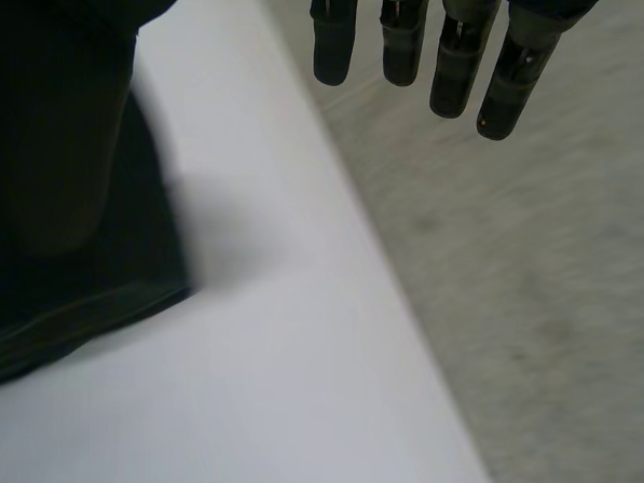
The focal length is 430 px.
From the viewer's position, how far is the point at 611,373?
50.2 centimetres

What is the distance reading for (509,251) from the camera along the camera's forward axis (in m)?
0.529

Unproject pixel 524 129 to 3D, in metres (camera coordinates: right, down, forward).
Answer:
(0.243, -0.134, 0.505)

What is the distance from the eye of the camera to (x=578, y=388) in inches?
20.39

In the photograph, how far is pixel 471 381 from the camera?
568 millimetres

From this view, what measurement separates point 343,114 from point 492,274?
29.2 centimetres

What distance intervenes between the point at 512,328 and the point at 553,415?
0.118 meters

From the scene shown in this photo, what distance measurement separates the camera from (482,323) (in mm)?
553

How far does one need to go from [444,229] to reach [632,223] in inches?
8.07

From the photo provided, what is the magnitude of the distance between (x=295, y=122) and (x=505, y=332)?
14.82 inches

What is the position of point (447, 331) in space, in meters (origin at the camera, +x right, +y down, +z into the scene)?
(0.167, 0.120, 0.572)

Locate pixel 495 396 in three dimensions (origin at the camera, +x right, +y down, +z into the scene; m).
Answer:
(0.227, 0.202, 0.558)

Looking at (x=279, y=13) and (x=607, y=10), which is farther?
(x=279, y=13)

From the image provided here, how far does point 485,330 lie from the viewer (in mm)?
552

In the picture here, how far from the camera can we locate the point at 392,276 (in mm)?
582

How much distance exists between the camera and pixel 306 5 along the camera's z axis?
1.945ft

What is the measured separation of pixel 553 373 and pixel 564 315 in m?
0.076

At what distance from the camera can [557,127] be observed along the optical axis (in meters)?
0.491

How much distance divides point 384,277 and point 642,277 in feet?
0.951
